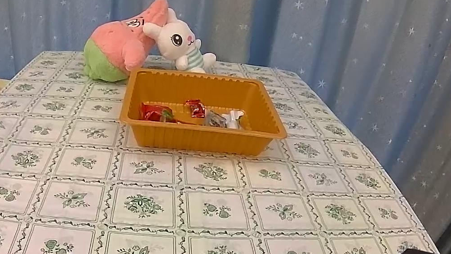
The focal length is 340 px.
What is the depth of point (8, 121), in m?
0.573
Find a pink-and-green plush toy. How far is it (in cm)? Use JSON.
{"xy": [119, 45], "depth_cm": 68.9}
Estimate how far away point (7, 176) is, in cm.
46.3
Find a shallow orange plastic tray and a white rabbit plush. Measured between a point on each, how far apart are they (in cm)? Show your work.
Shallow orange plastic tray: at (221, 94), depth ~ 68.5 cm
White rabbit plush: at (176, 41), depth ~ 73.2 cm
Difference in the image plane ~ 17.1 cm
Depth difference = 73.2 - 68.5 = 4.7 cm
Straight-line distance = sqrt(difference in the image plane**2 + depth difference**2) = sqrt(17.1**2 + 4.7**2) = 17.7 cm
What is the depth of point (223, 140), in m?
0.546
